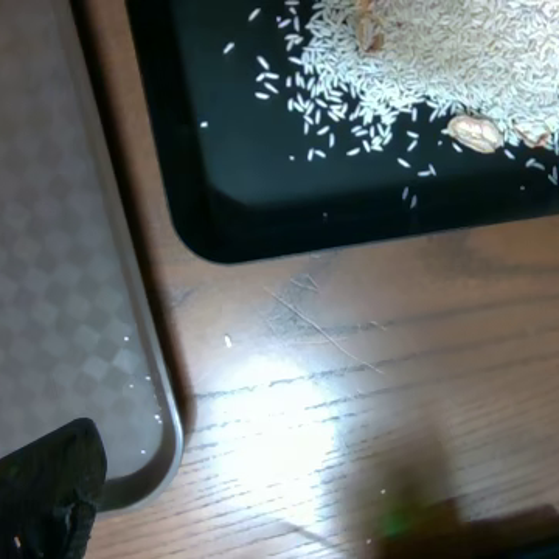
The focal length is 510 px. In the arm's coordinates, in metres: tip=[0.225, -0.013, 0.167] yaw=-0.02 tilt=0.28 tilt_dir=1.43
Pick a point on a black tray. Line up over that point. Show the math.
Black tray: at (261, 207)
Spot straight below the gripper: (331, 291)
Error right in the image ≈ -0.036 m
Error up in the image ≈ 0.045 m
Image right, in the arm's axes = (cos(yaw), sin(yaw)) = (cos(-0.02), sin(-0.02)) = (1.000, -0.020)
Image up, in the arm's axes = (-sin(yaw), cos(yaw)) = (0.020, 1.000)
Move = error right × image right + error up × image up = -0.036 × (1.000, -0.020) + 0.045 × (0.020, 1.000) = (-0.035, 0.046) m
Target = tip + move = (0.225, -0.013) + (-0.035, 0.046) = (0.190, 0.033) m
Distance to move = √((-0.035)² + 0.046²) = 0.058 m
Lined up before the move (within 0.02 m)? 0.058 ≥ 0.02, so no
